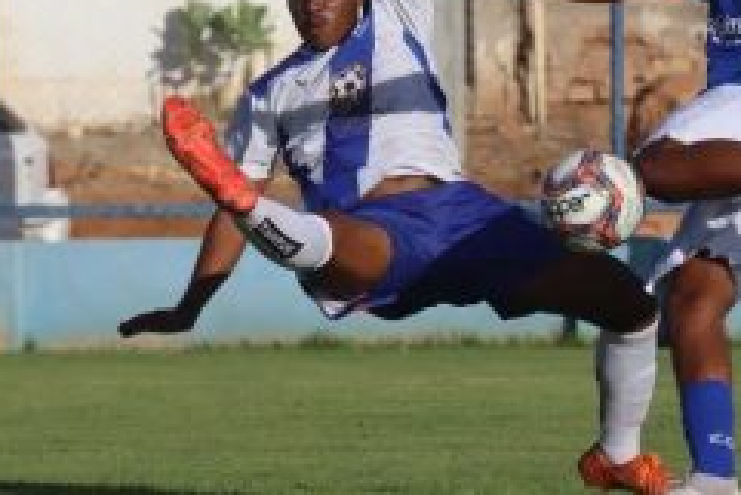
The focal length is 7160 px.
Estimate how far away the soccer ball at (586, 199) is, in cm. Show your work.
Edge pixels: (540, 199), (645, 199)
Physical span: about 27.4 cm
Span in the image = 645 - 540 = 105 px
Depth = focal length * physical span / span in the image = 7160 * 27.4 / 105 = 1868.4 cm
